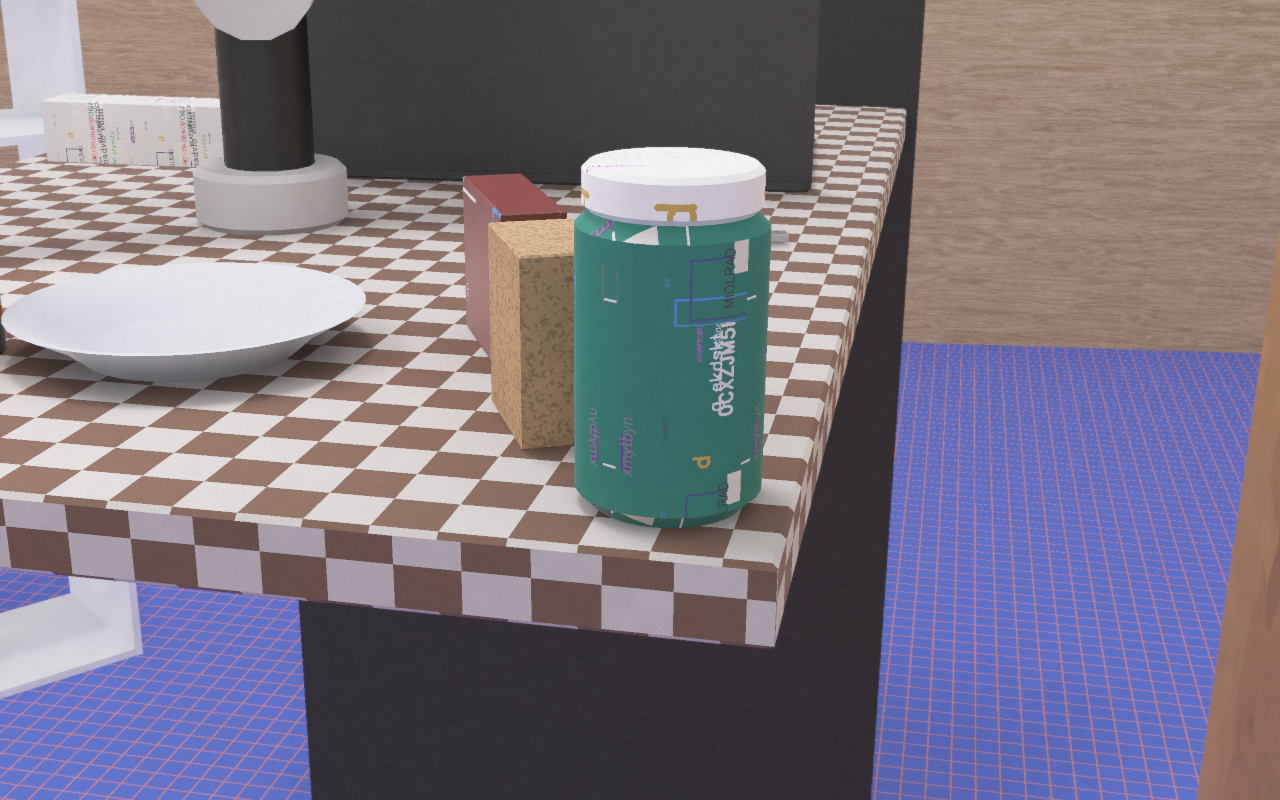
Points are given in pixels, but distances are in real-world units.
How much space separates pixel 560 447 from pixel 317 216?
1.287 feet

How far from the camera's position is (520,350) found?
56.7cm

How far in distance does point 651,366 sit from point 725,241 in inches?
1.79

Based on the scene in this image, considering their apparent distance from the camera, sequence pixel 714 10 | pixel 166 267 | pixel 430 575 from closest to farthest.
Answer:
pixel 430 575 < pixel 166 267 < pixel 714 10

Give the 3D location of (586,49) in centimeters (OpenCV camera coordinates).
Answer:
(-3.5, -22.8, 101.2)

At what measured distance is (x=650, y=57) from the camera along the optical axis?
101.0 cm

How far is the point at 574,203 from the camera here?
1.010m

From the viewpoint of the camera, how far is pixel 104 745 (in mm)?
2119

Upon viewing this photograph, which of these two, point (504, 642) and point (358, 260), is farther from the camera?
point (504, 642)

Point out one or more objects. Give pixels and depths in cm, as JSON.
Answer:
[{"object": "plate", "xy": [184, 318], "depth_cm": 73.0}, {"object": "box", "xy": [132, 130], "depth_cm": 111.0}]

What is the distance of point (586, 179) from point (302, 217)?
0.459 metres

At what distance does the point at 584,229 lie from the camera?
49.3 centimetres

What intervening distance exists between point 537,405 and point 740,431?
9.9 centimetres

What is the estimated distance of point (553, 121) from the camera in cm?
104.3

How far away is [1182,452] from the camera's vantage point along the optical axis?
324.1 centimetres

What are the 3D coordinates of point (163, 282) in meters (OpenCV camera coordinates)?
(-0.228, -0.056, 0.747)

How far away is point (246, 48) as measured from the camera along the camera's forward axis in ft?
2.927
